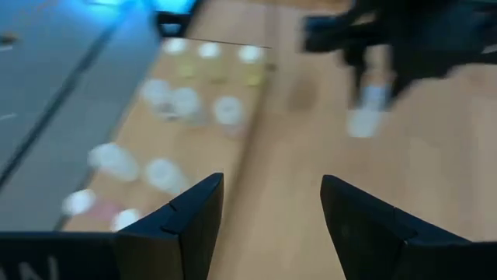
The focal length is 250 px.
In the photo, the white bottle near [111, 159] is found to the left of the gripper.
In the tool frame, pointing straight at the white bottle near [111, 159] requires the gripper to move down.
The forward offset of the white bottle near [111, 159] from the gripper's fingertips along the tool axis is 6.9 inches.
